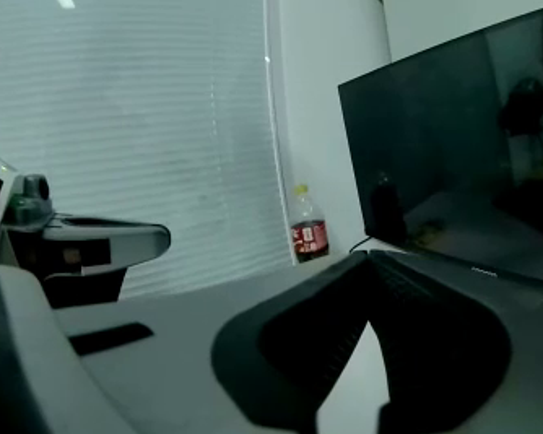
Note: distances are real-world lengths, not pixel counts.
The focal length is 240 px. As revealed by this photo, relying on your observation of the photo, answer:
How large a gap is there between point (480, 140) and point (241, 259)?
0.635 meters

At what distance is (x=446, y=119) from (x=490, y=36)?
132 mm

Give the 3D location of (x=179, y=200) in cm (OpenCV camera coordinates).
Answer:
(-22.5, -3.3, 64.3)

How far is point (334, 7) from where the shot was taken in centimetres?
61.6

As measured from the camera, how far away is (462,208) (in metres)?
0.297

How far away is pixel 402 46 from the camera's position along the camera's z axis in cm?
59.4

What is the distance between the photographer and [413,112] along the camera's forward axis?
31.4 centimetres

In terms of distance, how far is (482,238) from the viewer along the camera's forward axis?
28.2cm

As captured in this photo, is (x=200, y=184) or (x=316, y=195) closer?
(x=200, y=184)

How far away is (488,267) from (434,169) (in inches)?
7.00

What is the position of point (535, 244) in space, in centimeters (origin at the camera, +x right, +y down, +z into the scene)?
(31.7, 6.5, 20.4)

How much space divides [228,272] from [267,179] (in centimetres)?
26.9

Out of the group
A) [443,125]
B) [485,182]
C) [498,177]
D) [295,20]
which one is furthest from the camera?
[295,20]

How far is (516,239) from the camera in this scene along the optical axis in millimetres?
230

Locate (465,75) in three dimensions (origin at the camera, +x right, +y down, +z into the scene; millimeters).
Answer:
(236, -170, 206)

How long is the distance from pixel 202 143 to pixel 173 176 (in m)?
0.106

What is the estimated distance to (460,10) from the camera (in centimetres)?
35.8

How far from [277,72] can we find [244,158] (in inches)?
10.20

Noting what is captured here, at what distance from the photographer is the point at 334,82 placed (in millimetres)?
673

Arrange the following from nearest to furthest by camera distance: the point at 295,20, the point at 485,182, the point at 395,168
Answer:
the point at 485,182
the point at 395,168
the point at 295,20

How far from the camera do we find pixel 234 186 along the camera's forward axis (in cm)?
68.2

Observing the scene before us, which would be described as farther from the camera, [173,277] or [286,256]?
[286,256]

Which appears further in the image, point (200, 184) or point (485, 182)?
point (200, 184)
